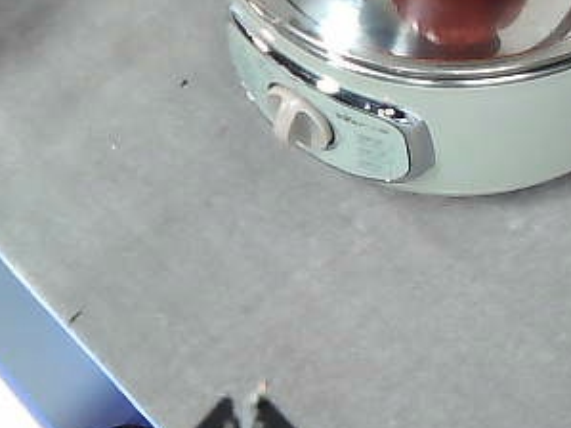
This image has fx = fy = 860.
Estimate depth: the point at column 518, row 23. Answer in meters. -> 0.47
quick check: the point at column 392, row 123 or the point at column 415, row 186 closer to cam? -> point at column 392, row 123
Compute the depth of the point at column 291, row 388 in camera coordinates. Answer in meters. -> 0.45
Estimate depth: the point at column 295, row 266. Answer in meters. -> 0.48
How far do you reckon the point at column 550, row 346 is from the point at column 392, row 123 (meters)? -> 0.15
